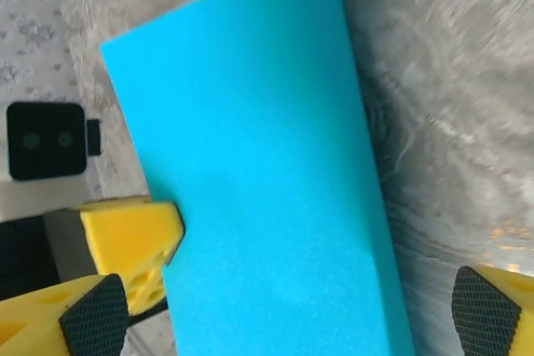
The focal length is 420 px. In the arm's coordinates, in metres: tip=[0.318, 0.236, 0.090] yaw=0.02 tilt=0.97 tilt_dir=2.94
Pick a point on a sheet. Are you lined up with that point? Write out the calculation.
Sheet: at (261, 185)
Where the gripper would land if lowered vertically: (483, 201)
Offset right in the image ≈ -0.056 m
Offset up in the image ≈ 0.001 m
Image right, in the arm's axes = (cos(yaw), sin(yaw)) = (cos(0.02), sin(0.02)) = (1.000, 0.020)
Image up, in the arm's axes = (-sin(yaw), cos(yaw)) = (-0.020, 1.000)
Move = offset right · image right + offset up · image up = -0.056 · (1.000, 0.020) + 0.001 · (-0.020, 1.000) = (-0.056, 0.000) m
New position = tip + move = (0.318, 0.236) + (-0.056, 0.000) = (0.262, 0.236) m
Distance to move = √((-0.056)² + 0.000²) = 0.056 m
Lined up (within 0.02 m)? 0.056 ≥ 0.02, so no
